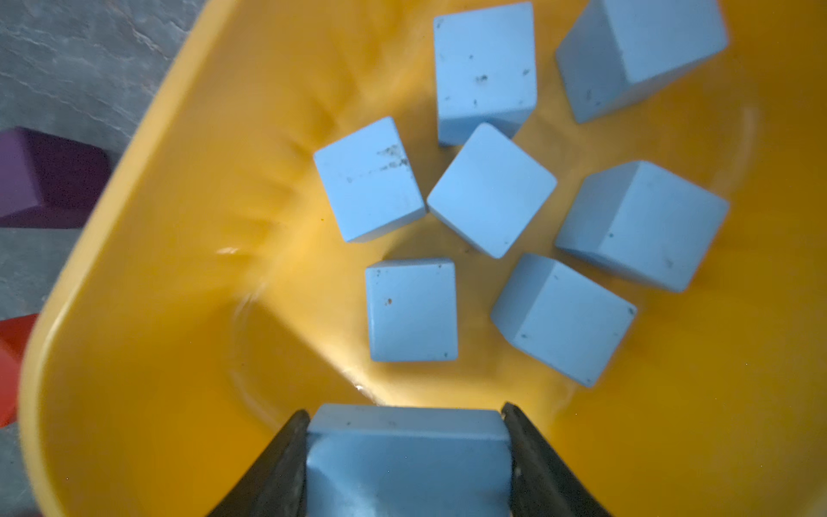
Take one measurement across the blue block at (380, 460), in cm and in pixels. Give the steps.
True size ≈ 5.5 cm
Edges: (306, 460), (511, 460)
Size in pixels = 511 - 306 = 205 px
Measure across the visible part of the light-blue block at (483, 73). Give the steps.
True size ≈ 3.0 cm
Edges: (436, 76), (535, 71)
Size in pixels = sqrt((535 - 436)^2 + (76 - 71)^2) = 99 px
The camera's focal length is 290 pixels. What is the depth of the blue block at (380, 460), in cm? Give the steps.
Depth = focal length * true size / size in pixels = 290 * 5.5 / 205 = 7.8 cm
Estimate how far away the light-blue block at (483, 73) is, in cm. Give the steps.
Depth = focal length * true size / size in pixels = 290 * 3.0 / 99 = 8.8 cm
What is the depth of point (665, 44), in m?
0.086
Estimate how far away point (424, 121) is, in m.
0.120
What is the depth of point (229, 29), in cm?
6.7
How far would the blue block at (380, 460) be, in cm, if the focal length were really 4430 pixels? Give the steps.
Depth = focal length * true size / size in pixels = 4430 * 5.5 / 205 = 118.9 cm
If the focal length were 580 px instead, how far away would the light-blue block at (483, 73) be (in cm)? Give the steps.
Depth = focal length * true size / size in pixels = 580 * 3.0 / 99 = 17.6 cm
